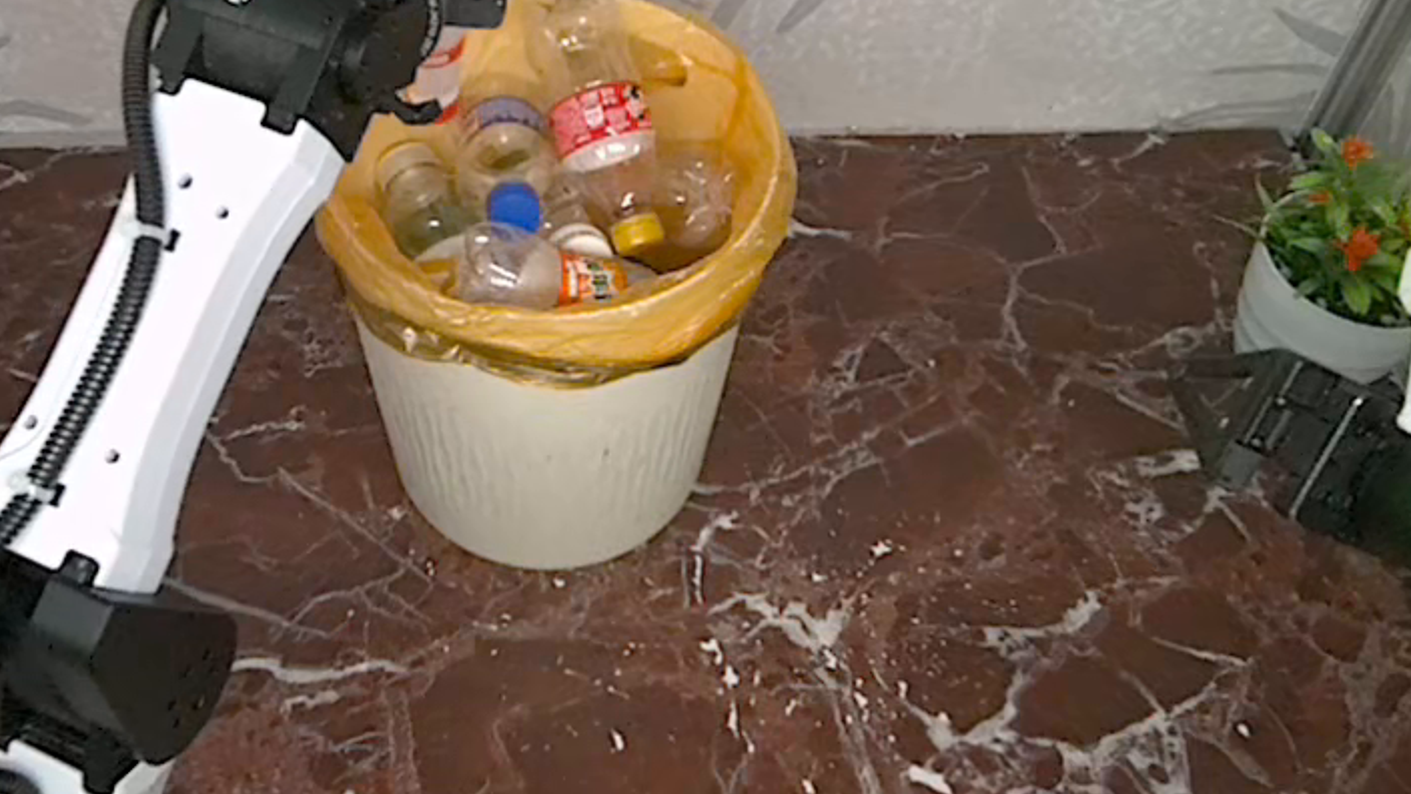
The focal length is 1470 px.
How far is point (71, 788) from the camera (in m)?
0.57
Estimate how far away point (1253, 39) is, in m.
1.20
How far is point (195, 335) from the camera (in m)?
0.52
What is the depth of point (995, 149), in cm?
123.8
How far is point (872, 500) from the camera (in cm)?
101.9
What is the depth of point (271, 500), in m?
1.02
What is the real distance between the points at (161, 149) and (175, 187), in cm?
1.6
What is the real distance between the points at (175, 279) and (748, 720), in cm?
54.7
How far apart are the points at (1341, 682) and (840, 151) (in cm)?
53.4
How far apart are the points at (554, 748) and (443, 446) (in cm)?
20.3
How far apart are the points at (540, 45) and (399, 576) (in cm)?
36.3
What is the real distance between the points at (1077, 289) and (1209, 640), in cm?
29.1
